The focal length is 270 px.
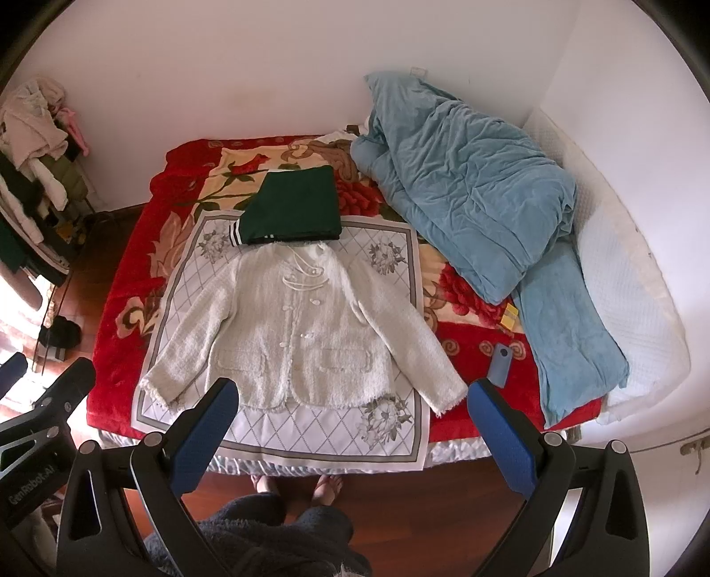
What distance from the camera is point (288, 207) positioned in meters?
0.904

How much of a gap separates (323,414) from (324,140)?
1.285 meters

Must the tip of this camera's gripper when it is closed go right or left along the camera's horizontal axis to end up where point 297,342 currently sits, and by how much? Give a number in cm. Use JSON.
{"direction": "left", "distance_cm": 16.4}

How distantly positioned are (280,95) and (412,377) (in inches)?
55.51

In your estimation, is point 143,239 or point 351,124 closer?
point 143,239

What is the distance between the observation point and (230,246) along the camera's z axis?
90.1 centimetres

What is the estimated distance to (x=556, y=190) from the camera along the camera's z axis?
0.765 meters

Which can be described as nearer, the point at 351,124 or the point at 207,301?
the point at 207,301

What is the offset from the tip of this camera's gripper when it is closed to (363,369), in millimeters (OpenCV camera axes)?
(22, 177, 603)

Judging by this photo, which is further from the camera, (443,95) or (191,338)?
(443,95)

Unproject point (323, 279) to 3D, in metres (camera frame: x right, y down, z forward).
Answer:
(-0.100, -0.041, 0.867)

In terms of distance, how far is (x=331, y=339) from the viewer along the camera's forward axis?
768 mm

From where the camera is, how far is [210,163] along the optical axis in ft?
3.769

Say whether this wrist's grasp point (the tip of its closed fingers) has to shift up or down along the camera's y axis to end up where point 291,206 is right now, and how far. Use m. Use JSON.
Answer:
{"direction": "up", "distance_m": 0.339}

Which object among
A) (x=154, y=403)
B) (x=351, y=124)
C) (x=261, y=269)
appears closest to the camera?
(x=154, y=403)

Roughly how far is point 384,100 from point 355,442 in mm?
1305

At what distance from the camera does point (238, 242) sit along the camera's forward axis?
0.885 metres

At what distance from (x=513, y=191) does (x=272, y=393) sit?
41.91 inches

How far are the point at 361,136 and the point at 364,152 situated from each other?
0.109 meters

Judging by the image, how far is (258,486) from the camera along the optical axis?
861 millimetres

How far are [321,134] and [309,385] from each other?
1310mm

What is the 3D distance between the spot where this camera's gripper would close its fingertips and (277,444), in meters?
0.626

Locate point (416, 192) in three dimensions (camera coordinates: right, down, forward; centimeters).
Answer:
(24.3, -39.4, 100.7)

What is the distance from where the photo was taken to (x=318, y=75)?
102.4 centimetres

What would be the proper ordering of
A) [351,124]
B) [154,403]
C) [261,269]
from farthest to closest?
[351,124] → [261,269] → [154,403]

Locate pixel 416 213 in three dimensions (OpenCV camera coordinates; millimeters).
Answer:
(244, -312, 1024)

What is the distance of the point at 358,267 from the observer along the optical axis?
0.903 metres
